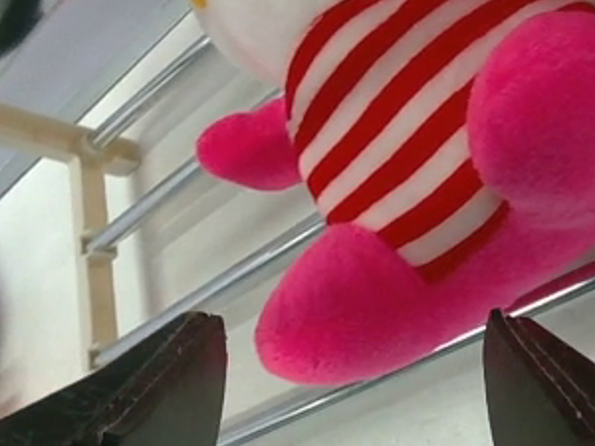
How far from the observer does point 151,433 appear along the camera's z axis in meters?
0.105

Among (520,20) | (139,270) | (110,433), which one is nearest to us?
(110,433)

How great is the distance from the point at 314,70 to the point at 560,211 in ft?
0.232

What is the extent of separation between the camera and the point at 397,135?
0.173 m

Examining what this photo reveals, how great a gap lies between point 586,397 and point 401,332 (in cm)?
8.5

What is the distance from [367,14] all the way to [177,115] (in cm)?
23.5

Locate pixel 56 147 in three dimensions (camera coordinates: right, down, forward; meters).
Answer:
(-0.118, -0.037, 0.393)

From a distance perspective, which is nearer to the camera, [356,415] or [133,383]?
[133,383]

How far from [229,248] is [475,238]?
0.638 ft

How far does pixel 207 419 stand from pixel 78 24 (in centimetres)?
36.8

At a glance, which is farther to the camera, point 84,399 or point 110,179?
point 110,179

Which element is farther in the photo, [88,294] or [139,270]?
[139,270]

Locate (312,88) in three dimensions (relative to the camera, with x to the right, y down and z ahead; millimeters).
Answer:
(4, -33, 190)

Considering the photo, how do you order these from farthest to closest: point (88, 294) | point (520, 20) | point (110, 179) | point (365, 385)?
1. point (110, 179)
2. point (88, 294)
3. point (365, 385)
4. point (520, 20)

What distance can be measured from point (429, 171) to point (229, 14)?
0.072 metres

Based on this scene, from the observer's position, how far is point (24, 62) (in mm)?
482

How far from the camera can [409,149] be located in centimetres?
17.2

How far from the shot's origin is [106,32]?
46.2cm

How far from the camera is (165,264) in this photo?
15.12 inches

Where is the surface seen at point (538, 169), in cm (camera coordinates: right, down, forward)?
(4.2, -0.9, 13.3)

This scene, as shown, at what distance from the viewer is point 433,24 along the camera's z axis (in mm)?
168

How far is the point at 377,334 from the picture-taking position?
178 mm

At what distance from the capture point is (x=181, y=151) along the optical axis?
39.1 centimetres
